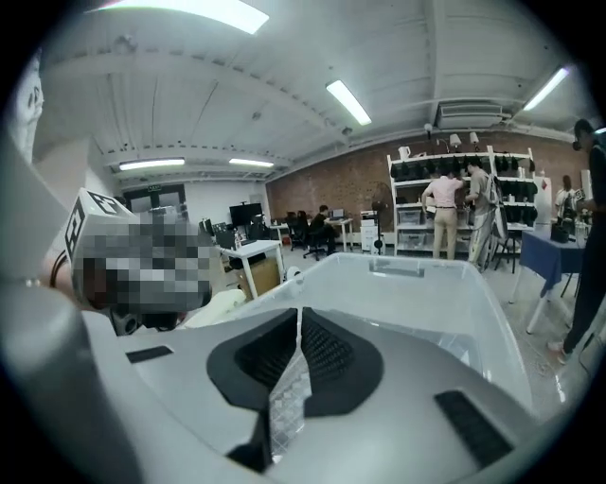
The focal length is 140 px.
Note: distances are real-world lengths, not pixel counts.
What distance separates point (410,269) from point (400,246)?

Around 2.79 m

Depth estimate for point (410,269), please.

Around 0.35 m

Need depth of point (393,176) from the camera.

Around 2.35 m

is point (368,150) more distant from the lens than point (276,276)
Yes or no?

Yes

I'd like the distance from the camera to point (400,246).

Around 2.58 m

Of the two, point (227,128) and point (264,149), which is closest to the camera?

Point (227,128)

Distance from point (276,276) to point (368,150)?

Around 3.50 m

